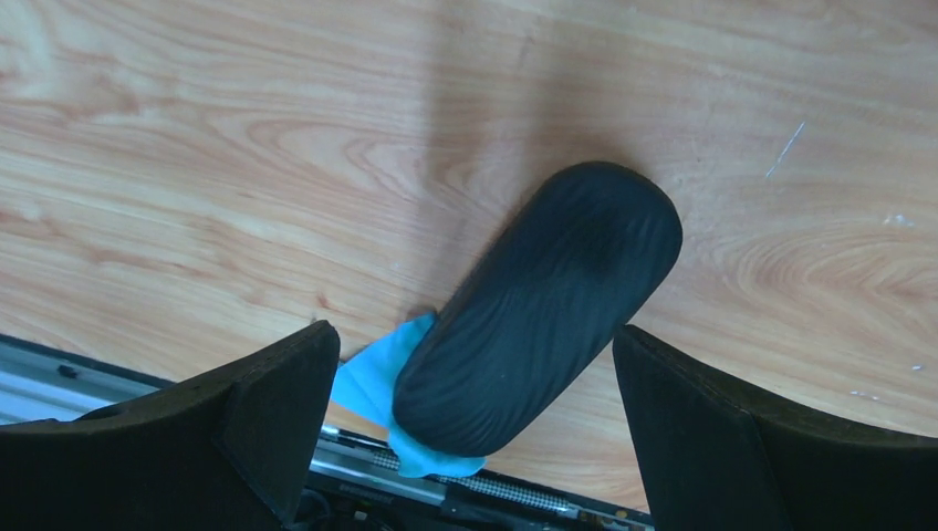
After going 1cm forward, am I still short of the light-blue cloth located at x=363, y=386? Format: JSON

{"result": true}

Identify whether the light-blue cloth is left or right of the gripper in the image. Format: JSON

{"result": "left"}

